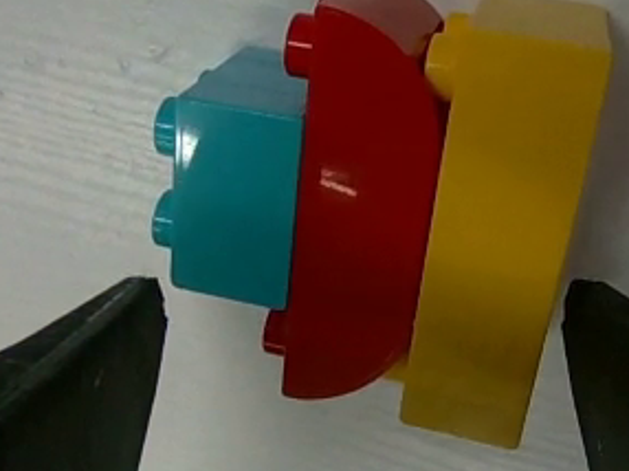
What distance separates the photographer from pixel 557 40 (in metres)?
0.106

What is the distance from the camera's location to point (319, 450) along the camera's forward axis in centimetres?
18.3

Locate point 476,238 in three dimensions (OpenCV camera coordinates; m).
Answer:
(0.022, 0.000, 0.119)

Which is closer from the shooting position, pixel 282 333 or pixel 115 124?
pixel 282 333

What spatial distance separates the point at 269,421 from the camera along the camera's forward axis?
7.22 inches

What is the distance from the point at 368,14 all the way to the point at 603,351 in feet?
0.191

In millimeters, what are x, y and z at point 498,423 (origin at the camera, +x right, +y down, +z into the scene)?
(28, 28, 131)

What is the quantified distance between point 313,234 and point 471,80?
3.2 cm

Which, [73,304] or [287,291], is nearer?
[287,291]

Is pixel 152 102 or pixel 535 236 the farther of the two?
pixel 152 102

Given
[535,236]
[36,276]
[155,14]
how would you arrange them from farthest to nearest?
1. [36,276]
2. [155,14]
3. [535,236]

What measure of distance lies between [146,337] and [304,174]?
0.044 meters

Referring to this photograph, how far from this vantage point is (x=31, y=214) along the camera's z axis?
0.575 ft

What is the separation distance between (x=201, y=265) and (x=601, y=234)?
2.70 inches

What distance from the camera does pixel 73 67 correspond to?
0.522ft

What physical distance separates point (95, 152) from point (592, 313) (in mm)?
95

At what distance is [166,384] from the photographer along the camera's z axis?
18.6 centimetres

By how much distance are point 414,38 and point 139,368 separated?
0.069m

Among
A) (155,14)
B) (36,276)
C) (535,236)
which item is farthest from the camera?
(36,276)

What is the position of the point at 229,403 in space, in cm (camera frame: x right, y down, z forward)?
(-1.7, 3.5, 18.4)

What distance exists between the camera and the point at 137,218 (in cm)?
17.0

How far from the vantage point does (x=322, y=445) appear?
183 millimetres

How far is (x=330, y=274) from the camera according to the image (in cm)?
12.7
